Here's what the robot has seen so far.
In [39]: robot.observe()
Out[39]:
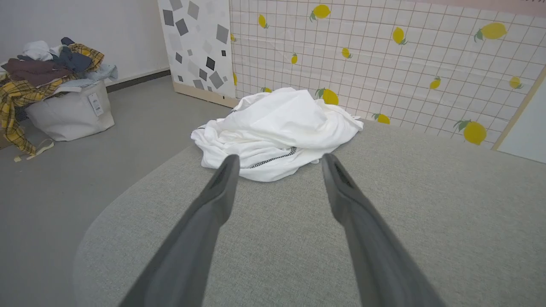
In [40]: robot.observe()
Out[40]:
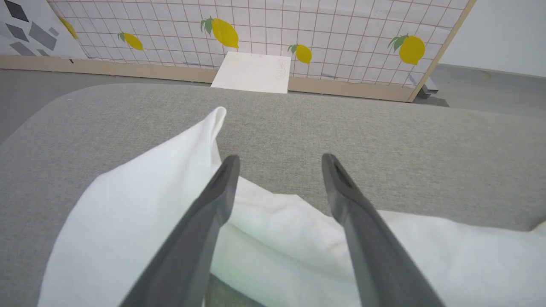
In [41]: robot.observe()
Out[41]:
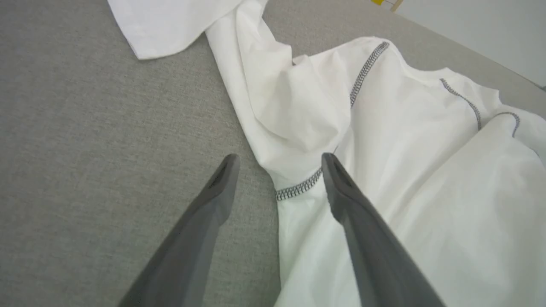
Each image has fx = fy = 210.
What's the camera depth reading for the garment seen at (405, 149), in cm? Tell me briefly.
I'd say 18.4 centimeters.
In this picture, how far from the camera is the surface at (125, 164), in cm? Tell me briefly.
Looks like 13.9 centimeters.
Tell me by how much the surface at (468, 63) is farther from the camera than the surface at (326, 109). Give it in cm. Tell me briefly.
I'd say 18.4 centimeters.
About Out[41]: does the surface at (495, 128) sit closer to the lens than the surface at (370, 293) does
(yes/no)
no
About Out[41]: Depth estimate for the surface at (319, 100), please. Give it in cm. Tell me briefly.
Looks like 14.4 centimeters.
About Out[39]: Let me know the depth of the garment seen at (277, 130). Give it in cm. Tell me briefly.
That's 29.4 centimeters.
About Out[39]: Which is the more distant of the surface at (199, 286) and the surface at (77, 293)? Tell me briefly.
It would be the surface at (77, 293).
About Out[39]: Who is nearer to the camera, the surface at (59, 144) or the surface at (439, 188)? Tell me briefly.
The nearer one is the surface at (439, 188).
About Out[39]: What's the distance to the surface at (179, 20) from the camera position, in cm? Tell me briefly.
I'd say 117.4 centimeters.
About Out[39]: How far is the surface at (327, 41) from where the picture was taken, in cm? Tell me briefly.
88.6 centimeters, roughly.
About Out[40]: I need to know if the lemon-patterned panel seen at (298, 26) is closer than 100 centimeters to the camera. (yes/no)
yes
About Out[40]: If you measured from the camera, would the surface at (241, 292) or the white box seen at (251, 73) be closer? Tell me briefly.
The surface at (241, 292) is nearer.
